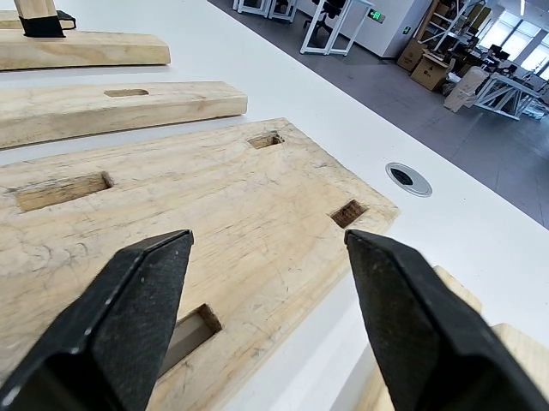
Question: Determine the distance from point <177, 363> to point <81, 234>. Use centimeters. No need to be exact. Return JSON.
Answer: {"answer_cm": 7}

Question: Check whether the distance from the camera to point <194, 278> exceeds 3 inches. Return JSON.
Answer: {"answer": true}

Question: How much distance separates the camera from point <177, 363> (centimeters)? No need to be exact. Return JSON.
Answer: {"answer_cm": 10}

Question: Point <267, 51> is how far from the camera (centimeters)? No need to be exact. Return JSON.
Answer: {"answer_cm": 45}

